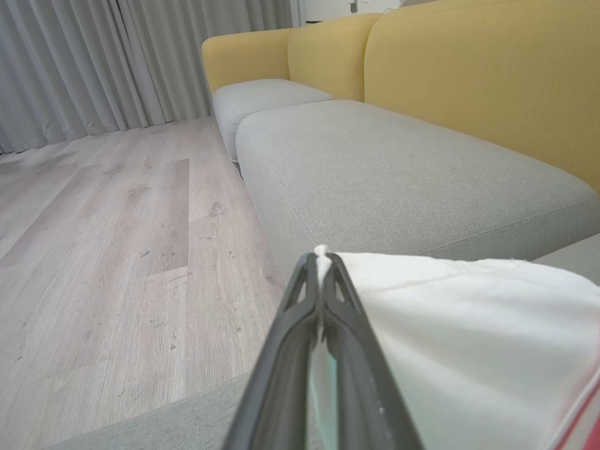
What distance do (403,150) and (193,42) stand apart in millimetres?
2943

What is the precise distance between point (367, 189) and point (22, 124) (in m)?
3.483

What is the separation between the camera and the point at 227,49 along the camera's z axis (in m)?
2.240

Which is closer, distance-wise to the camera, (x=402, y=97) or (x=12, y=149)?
(x=402, y=97)

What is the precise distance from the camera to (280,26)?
301.8 cm

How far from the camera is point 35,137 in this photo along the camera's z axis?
2.826m

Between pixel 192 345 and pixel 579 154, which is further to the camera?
pixel 192 345

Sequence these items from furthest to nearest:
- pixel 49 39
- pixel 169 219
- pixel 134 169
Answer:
pixel 49 39 → pixel 134 169 → pixel 169 219

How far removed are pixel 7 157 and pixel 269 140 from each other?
9.765 ft

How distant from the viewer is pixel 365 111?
1.038m

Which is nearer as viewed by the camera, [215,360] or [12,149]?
[215,360]

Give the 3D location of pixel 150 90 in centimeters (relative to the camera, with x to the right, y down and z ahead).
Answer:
(-138.9, -125.2, 295.0)

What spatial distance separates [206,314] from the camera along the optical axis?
820mm

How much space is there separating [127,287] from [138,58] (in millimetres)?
2661

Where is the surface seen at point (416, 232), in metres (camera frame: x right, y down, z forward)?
(0.170, 0.011, 0.436)

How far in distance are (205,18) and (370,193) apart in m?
3.080

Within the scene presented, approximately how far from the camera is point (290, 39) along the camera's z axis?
2.218m

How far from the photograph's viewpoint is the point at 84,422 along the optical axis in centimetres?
60.3

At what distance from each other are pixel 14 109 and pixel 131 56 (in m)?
1.092

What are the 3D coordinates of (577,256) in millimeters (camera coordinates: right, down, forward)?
(330, 37, 334)

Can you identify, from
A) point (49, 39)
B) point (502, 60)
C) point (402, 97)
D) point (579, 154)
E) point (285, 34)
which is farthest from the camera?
point (49, 39)

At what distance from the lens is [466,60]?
804mm

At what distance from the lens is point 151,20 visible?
107.34 inches
